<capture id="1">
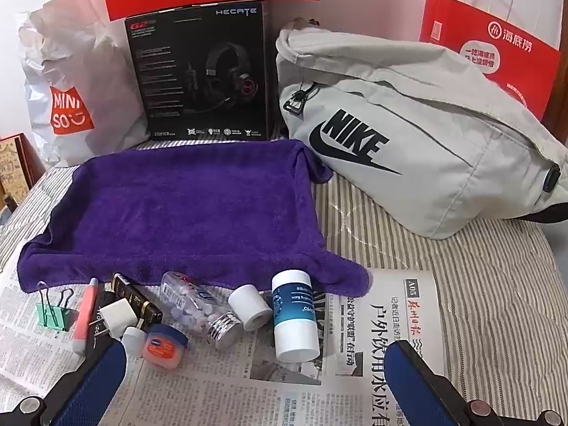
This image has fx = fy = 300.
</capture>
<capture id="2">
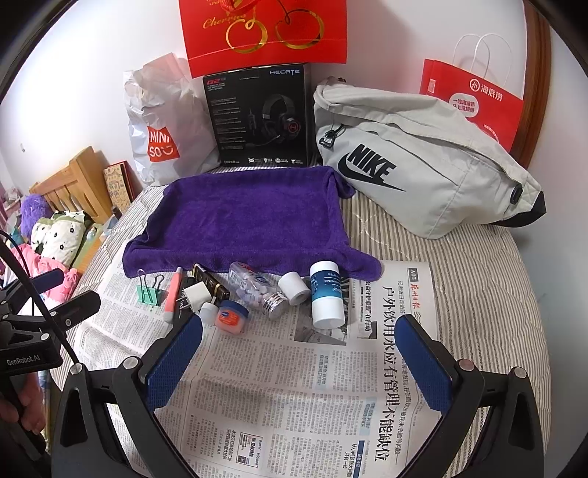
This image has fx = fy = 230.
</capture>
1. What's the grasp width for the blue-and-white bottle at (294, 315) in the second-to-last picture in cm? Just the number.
3.5
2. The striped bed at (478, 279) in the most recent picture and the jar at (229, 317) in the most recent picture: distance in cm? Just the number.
36.2
